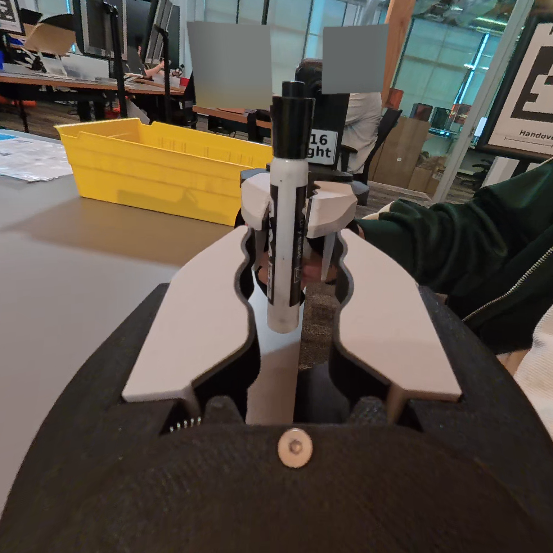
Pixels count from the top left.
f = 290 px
Does the grey table located at (48, 279) appear deeper in the image than the black-and-white dry-erase marker located at (286, 241)? Answer yes or no.
Yes.

farther from camera: the yellow bin located at (156, 166) or the spot at pixel (97, 300)?
yellow bin located at (156, 166)

What's the camera's distance to the spot at pixel (358, 366)? In meters, please. Digits only.
0.069

If I'm looking through this camera, how far away is the spot at pixel (159, 268)? In meters, please. Digits only.
0.345

Which sits in front relative to the camera, the spot at pixel (18, 216) or the spot at pixel (498, 338)?
spot at pixel (498, 338)

What distance is the spot at pixel (278, 122) from the camera at? In meters, please. Digits only.
0.112

